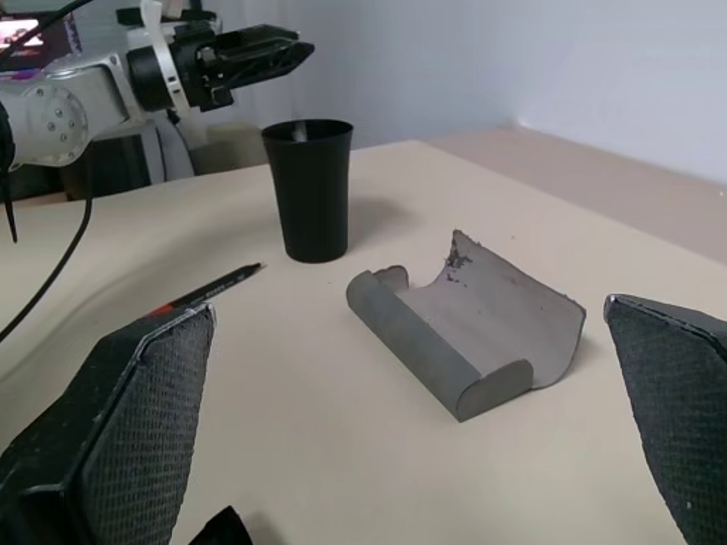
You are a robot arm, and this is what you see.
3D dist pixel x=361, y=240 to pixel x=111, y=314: 0.238 meters
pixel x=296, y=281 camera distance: 0.484 meters
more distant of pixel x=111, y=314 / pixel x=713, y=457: pixel x=111, y=314
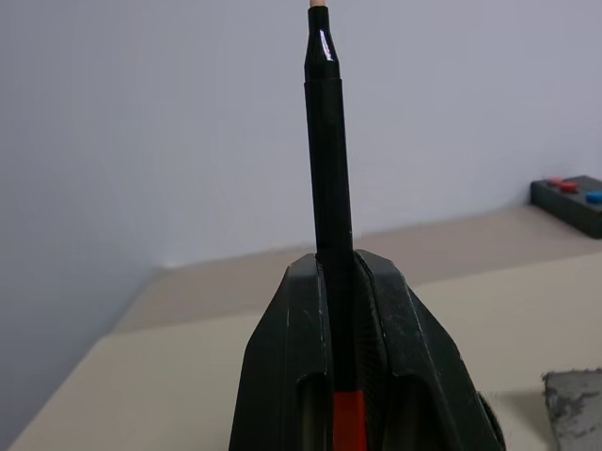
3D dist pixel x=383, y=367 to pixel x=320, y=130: 0.059 meters
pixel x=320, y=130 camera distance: 0.094 meters
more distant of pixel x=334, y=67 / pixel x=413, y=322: pixel x=334, y=67
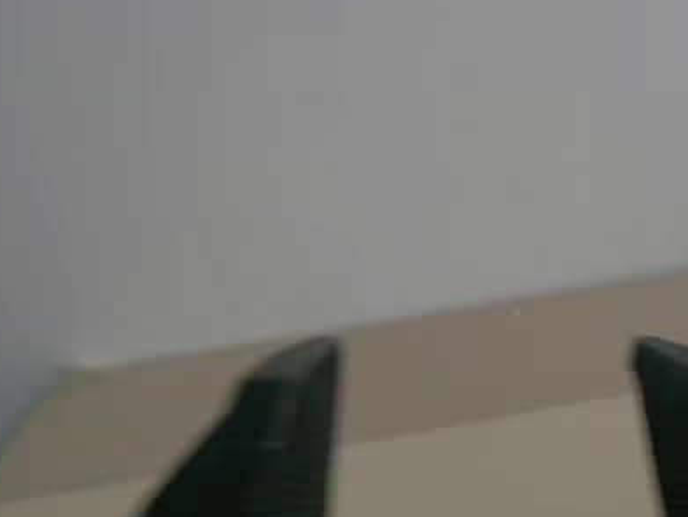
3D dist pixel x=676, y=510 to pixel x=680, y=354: 0.020 meters
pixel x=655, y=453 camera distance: 0.091 meters
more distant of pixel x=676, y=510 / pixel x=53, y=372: pixel x=53, y=372
